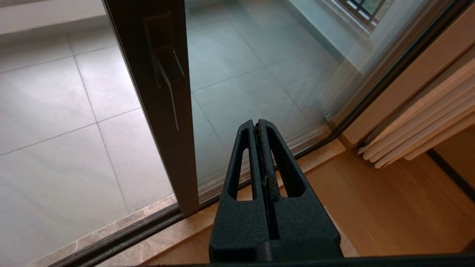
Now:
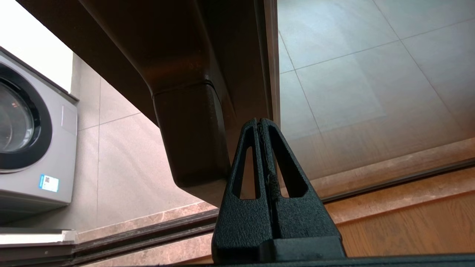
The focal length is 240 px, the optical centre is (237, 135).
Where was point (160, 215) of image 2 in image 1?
[73, 245]
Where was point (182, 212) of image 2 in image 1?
[99, 235]
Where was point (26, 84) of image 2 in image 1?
out of view
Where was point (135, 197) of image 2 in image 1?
[37, 235]
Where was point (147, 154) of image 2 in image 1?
[49, 186]
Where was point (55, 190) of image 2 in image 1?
out of view
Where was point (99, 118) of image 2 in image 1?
out of view
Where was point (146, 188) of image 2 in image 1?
[51, 221]
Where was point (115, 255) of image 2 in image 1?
out of view
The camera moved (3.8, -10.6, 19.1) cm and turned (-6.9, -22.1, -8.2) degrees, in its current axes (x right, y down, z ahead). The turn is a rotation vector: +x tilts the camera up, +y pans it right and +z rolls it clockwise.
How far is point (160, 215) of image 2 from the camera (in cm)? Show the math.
Same point in image 1: (73, 245)
Lens distortion: small
With the camera's turn undone = (73, 245) rotated by (6.9, 22.1, 8.2) degrees = (179, 184)
Disparity in y = 184 - 215 = -31 px
Pixels from centre = 184 - 135 = 49 px
Depth = (focal length × move down - pixels from centre × move ahead) / disparity = (240 × (-10.6) - 49 × 19.1) / (-31) = (-2544 - 935.9) / (-31) = -3479.9 / (-31) = 112.3 cm
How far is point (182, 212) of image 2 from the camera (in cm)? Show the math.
Same point in image 1: (99, 235)
Lens distortion: small
With the camera's turn undone = (99, 235) rotated by (6.9, 22.1, 8.2) degrees = (198, 181)
Disparity in y = 181 - 212 = -31 px
Pixels from centre = 181 - 135 = 46 px
Depth = (focal length × move down - pixels from centre × move ahead) / disparity = (240 × (-10.6) - 46 × 19.1) / (-31) = (-2544 - 878.6) / (-31) = -3422.6 / (-31) = 110.4 cm
